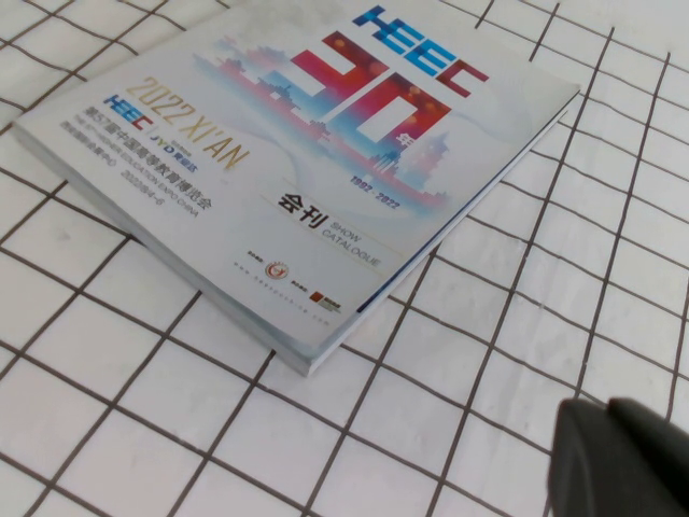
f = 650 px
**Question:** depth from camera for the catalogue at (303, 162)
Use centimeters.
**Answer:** approx. 37 cm

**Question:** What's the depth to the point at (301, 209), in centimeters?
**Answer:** approx. 35 cm

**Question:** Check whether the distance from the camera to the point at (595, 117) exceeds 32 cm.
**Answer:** yes

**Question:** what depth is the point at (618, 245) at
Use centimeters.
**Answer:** approx. 39 cm

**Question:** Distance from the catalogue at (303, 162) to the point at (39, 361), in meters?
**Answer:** approx. 0.17 m

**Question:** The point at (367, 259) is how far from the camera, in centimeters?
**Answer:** approx. 33 cm

